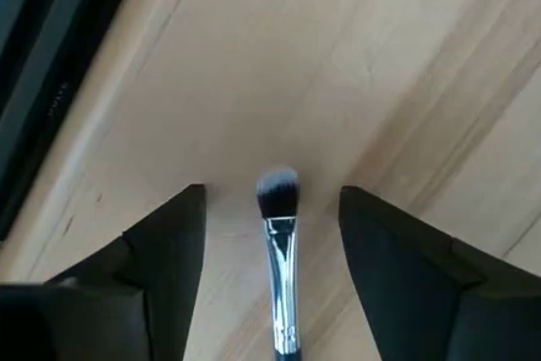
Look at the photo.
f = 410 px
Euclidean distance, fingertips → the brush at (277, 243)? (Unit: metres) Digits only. 0.012
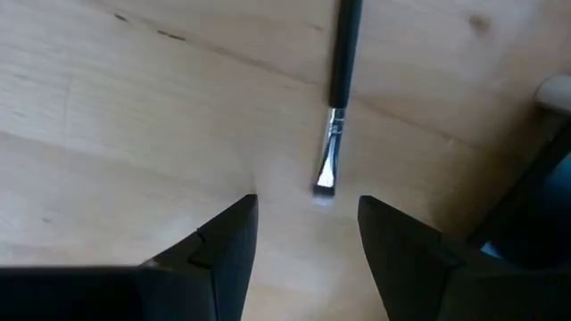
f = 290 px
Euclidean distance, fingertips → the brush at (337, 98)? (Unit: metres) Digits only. 0.041
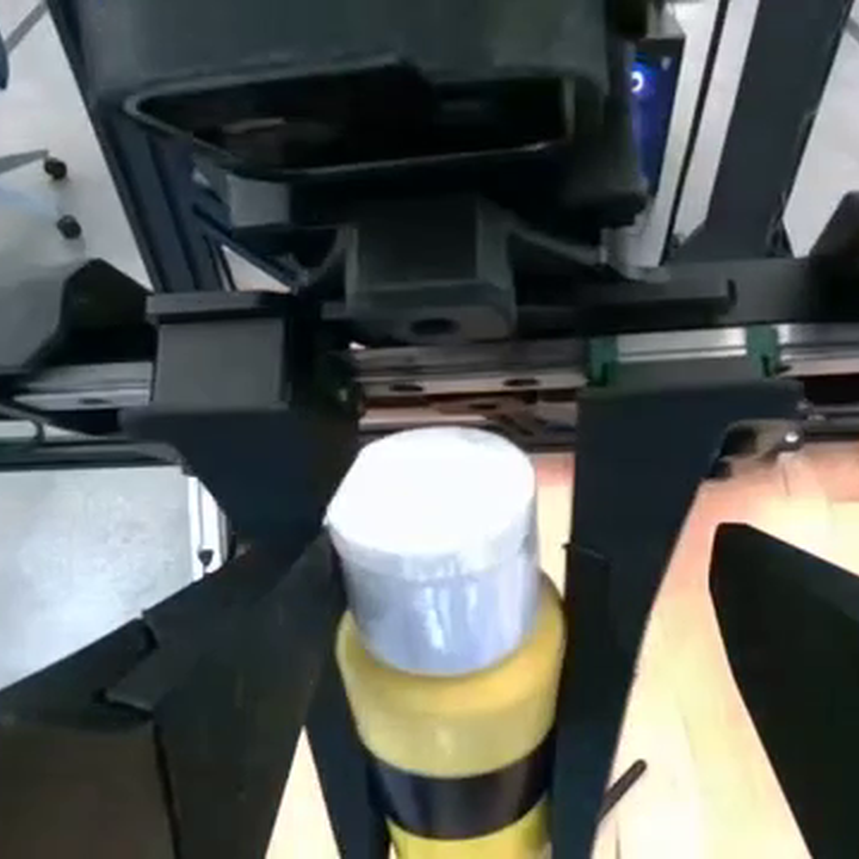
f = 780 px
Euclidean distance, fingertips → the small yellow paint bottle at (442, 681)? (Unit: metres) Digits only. 0.021
